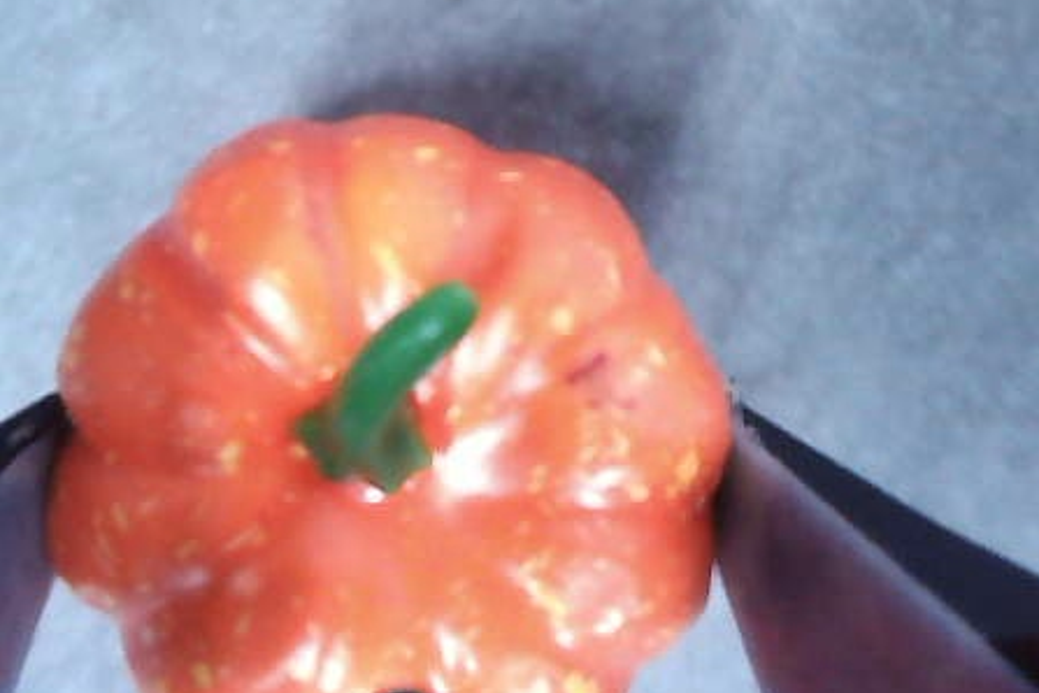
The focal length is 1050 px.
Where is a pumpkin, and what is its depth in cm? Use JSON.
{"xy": [391, 568], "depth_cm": 9.6}
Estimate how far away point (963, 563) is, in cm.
7.8
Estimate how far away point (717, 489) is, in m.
0.109
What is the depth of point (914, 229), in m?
0.159
